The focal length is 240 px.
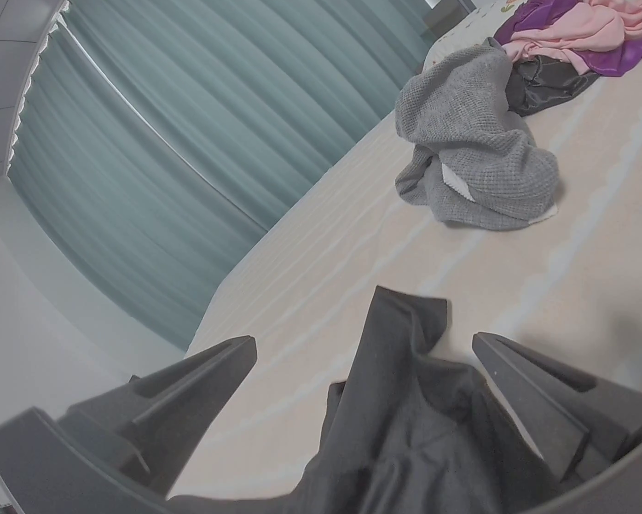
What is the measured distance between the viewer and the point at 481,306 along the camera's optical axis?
141 mm

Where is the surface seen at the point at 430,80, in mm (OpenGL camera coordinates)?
(109, 181, -187)

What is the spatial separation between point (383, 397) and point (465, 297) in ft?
0.299

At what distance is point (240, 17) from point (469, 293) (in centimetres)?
161.2

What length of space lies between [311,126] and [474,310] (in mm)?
1337

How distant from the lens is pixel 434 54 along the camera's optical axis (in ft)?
2.194

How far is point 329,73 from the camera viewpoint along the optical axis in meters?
1.069

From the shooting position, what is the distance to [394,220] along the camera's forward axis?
1.002 feet

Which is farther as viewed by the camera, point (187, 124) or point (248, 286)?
point (187, 124)

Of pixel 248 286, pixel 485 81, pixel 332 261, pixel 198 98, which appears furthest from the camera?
pixel 198 98

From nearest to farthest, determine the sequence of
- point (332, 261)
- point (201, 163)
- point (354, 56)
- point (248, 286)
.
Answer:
point (332, 261) → point (248, 286) → point (354, 56) → point (201, 163)

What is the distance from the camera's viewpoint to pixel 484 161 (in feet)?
0.471

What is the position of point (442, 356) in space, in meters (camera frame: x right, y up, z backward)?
(0.080, -0.070, -0.145)

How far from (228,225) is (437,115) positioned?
155.2 cm

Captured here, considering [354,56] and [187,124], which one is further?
[187,124]

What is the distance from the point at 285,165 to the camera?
1.344 metres

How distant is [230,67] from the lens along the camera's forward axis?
41.15 inches

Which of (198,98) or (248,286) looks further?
(198,98)

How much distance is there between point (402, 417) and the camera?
5.17 inches

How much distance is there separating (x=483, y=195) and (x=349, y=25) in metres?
1.440

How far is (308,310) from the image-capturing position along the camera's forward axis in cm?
33.9

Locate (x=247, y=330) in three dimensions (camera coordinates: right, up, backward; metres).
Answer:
(-0.153, -0.152, -0.488)

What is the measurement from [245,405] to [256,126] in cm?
133.6
